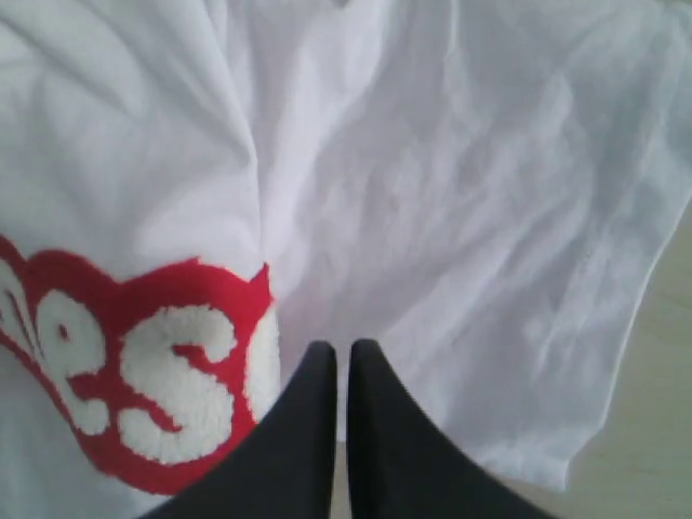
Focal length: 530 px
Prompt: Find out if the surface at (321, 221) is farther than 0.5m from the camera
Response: Nope.

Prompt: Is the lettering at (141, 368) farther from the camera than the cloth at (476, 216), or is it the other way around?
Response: The cloth.

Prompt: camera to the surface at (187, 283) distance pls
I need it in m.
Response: 0.145m.

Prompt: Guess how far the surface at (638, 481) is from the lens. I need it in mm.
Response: 171mm.

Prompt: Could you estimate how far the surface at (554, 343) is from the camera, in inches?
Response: 6.9in.

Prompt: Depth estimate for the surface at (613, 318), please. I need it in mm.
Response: 170mm.

